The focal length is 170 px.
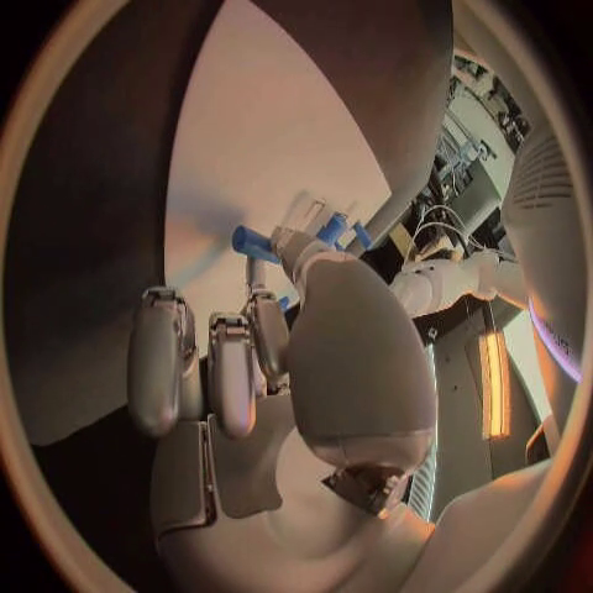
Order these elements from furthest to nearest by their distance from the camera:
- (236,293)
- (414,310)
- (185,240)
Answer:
(414,310), (236,293), (185,240)

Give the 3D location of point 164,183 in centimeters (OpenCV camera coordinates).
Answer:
(-6.6, -4.6, 6.4)

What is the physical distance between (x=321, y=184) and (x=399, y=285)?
0.303 metres

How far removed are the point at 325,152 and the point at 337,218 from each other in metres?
0.067

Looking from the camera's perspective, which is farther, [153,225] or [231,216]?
[231,216]

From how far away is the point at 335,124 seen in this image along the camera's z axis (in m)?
0.098

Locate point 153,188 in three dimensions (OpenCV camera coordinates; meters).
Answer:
(-0.071, -0.043, 0.061)

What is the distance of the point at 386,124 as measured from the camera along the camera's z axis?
12.2 cm

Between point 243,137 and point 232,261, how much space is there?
0.094 meters

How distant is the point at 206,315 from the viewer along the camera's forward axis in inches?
7.54

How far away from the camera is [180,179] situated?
0.222 feet

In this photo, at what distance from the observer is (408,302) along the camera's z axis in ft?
1.076

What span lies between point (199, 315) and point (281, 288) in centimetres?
16.1

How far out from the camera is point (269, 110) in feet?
0.225

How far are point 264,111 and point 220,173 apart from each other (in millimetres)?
37

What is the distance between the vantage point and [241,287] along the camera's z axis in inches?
7.83

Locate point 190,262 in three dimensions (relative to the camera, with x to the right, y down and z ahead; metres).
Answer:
(-0.080, -0.020, 0.115)

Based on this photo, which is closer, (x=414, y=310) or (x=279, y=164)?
(x=279, y=164)

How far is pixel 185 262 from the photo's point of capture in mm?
111

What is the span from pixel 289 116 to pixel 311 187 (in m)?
0.067

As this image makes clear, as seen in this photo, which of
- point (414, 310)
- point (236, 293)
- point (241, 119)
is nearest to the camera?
point (241, 119)

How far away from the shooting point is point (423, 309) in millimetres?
331

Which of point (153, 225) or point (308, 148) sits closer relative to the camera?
point (153, 225)
